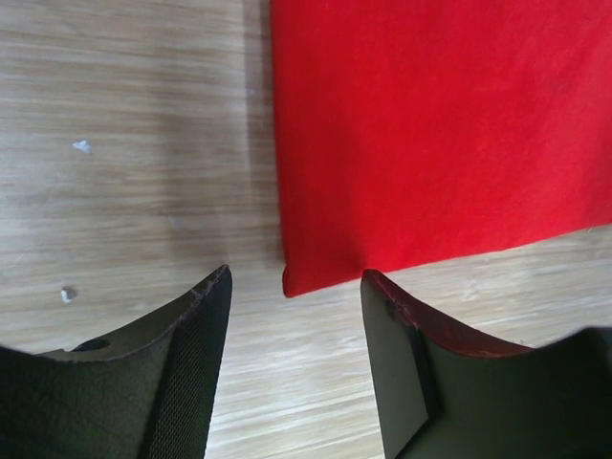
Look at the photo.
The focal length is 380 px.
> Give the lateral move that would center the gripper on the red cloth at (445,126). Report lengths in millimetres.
Estimate: 62 millimetres to the right.
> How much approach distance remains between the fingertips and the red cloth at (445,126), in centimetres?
I'd say 5 centimetres.
